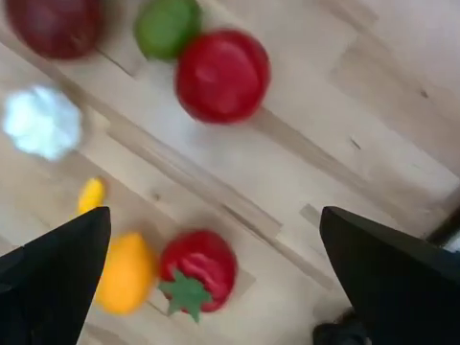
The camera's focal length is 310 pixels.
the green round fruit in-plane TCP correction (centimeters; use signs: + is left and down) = (+2.8, -7.5)
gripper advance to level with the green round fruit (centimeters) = 13.8
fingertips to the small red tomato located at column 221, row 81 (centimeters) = 12.0
